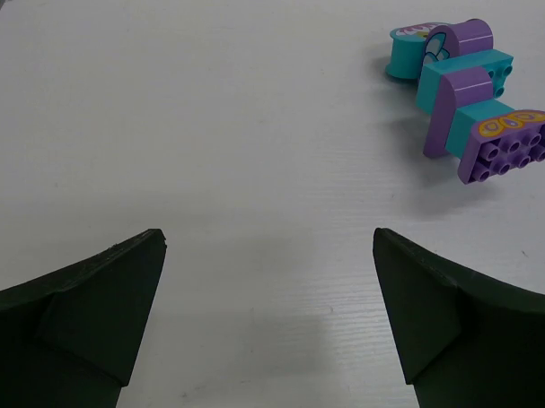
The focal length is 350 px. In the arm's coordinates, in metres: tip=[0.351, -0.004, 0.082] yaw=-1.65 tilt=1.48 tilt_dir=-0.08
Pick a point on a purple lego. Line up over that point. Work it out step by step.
Purple lego: at (514, 139)
Where the gripper would land: (265, 289)
Gap right in the picture ~ 0.141 m
Gap up in the picture ~ 0.069 m
Picture right, in the arm's axes = (cos(yaw), sin(yaw)) = (cos(-1.65), sin(-1.65)) = (-0.079, -0.997)
Picture up, in the arm's axes = (-sin(yaw), cos(yaw)) = (0.997, -0.079)
Move = gap right * picture right + gap up * picture up = 0.141 * (-0.079, -0.997) + 0.069 * (0.997, -0.079) = (0.058, -0.146) m
New position = tip + move = (0.351, -0.004) + (0.058, -0.146) = (0.409, -0.150) m
Length of the move = sqrt(0.058**2 + (-0.146)**2) = 0.157 m
Lined up before moving (within 0.02 m)? 0.157 >= 0.02, so no
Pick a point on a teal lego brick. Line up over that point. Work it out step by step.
Teal lego brick: at (481, 111)
Where the gripper would land: (265, 289)
Gap right in the picture ~ 0.132 m
Gap up in the picture ~ 0.096 m
Picture right, in the arm's axes = (cos(yaw), sin(yaw)) = (cos(-1.65), sin(-1.65)) = (-0.079, -0.997)
Picture up, in the arm's axes = (-sin(yaw), cos(yaw)) = (0.997, -0.079)
Move = gap right * picture right + gap up * picture up = 0.132 * (-0.079, -0.997) + 0.096 * (0.997, -0.079) = (0.085, -0.139) m
New position = tip + move = (0.351, -0.004) + (0.085, -0.139) = (0.436, -0.143) m
Length of the move = sqrt(0.085**2 + (-0.139)**2) = 0.163 m
Lined up before moving (within 0.02 m)? 0.163 >= 0.02, so no
